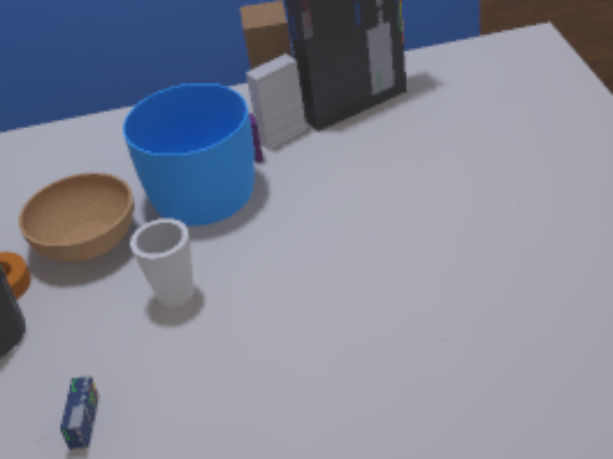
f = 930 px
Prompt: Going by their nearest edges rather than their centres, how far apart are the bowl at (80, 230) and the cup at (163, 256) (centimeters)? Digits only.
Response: 5

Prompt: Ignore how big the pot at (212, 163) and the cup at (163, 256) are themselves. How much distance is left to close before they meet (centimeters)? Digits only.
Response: 6

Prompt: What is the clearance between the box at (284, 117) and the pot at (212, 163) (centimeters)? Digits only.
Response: 3

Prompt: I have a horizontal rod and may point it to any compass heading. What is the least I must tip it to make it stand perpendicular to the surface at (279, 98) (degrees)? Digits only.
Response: 0

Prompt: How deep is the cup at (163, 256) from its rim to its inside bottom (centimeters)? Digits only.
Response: 6

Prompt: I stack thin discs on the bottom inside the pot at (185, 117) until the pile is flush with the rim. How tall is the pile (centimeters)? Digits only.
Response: 9

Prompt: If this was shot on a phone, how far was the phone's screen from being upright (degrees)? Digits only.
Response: 41

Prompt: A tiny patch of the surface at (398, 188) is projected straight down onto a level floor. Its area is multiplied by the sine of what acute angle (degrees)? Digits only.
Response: 90

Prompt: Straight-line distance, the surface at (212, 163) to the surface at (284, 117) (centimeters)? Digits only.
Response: 16

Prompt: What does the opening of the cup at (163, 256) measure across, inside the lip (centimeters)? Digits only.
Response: 4

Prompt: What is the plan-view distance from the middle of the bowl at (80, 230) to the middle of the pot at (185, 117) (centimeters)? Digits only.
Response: 13

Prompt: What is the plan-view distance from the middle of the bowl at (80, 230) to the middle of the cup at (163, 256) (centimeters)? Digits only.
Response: 13

